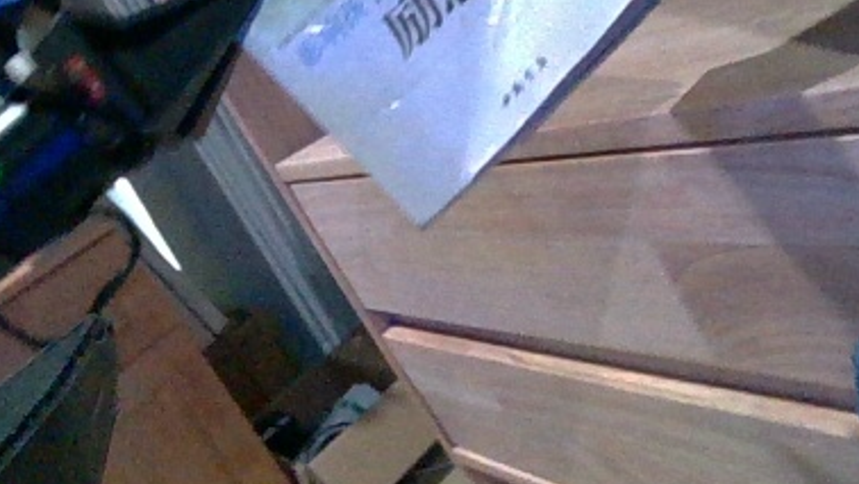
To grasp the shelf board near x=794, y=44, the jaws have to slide right.
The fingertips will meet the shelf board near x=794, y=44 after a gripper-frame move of 17.0 cm right, 9.8 cm down and 31.0 cm forward.
